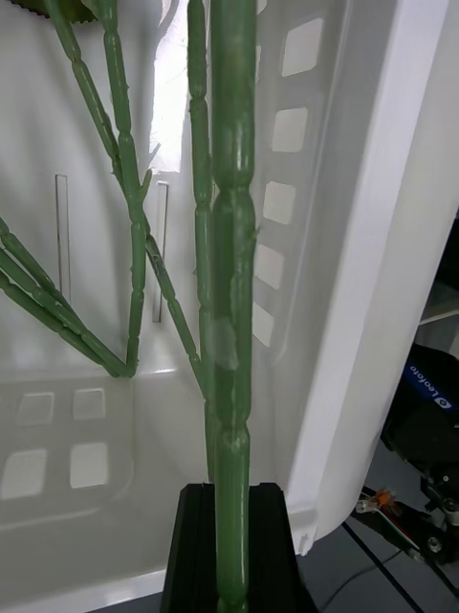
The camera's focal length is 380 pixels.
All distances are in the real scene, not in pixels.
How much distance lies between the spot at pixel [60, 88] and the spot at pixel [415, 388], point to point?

39.7 cm

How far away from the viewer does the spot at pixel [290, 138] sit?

Its depth is about 13.2 cm.

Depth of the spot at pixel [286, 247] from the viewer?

13.9 cm from the camera.

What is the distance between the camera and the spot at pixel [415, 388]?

Looks like 39.0 cm.

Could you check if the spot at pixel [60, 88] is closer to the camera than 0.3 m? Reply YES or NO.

YES.

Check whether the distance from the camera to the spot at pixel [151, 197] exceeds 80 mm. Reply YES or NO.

YES.

